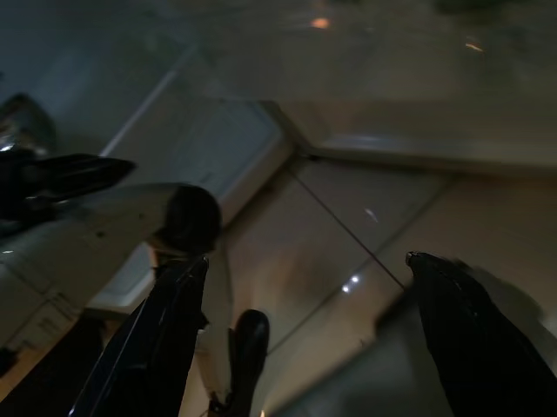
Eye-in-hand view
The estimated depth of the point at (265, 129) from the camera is 25.3 in.
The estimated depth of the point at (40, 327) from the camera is 8.4 in.
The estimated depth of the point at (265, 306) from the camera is 25.5 in.
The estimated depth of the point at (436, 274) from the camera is 3.6 in.
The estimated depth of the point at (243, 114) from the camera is 23.4 in.
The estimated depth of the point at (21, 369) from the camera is 8.0 in.
